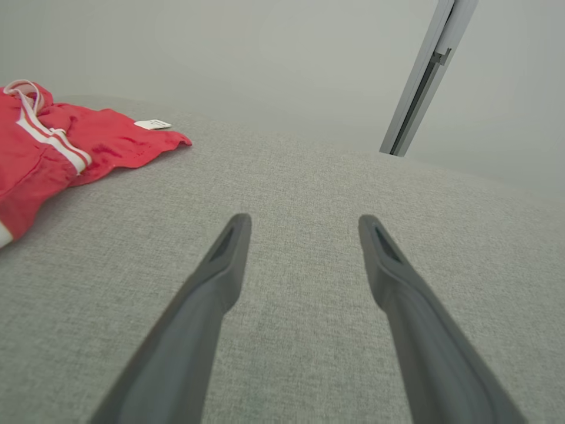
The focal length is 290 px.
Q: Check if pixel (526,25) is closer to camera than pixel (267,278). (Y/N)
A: N
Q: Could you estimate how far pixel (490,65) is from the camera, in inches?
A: approximately 21.7 inches
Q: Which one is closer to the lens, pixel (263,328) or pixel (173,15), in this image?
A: pixel (263,328)
